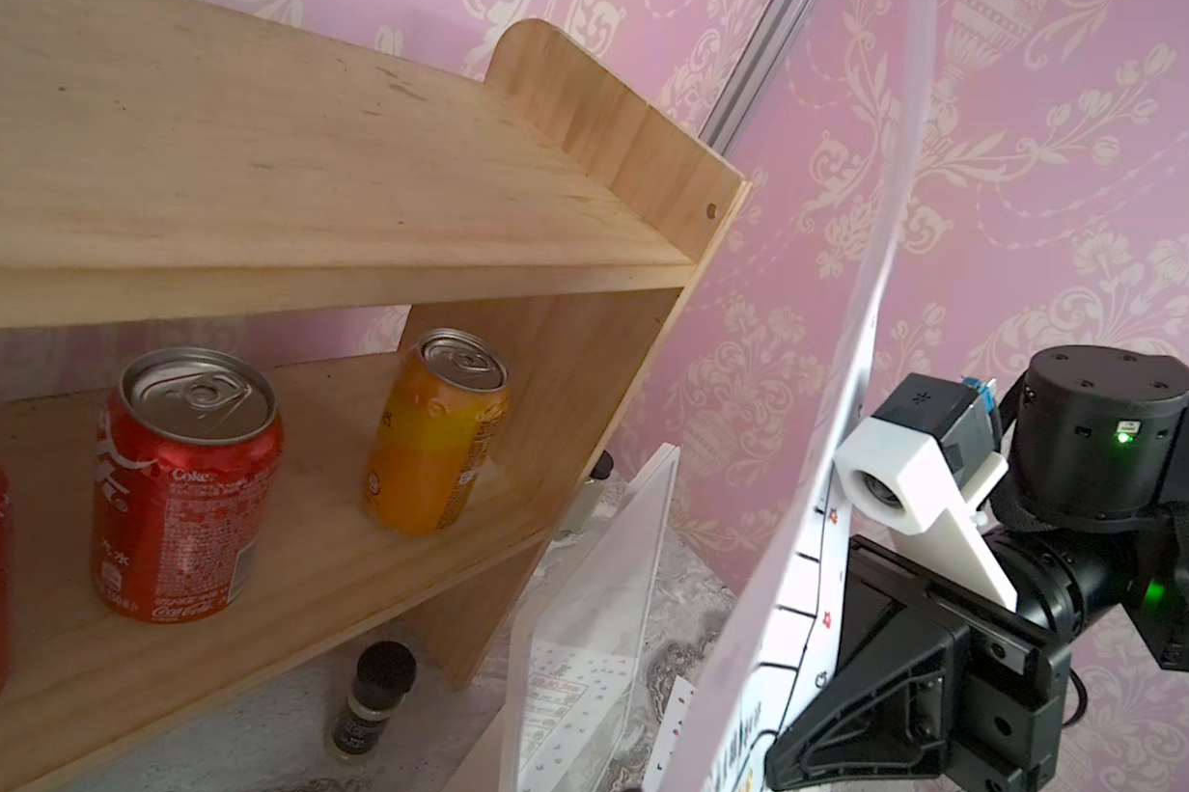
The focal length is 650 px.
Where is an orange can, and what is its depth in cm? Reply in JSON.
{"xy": [444, 406], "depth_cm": 35.8}
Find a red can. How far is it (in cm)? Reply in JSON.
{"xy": [187, 454], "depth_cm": 25.2}
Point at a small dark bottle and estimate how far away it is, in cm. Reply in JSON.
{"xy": [386, 664], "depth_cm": 47.1}
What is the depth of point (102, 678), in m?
0.282
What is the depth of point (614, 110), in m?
0.387
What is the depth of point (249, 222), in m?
0.192
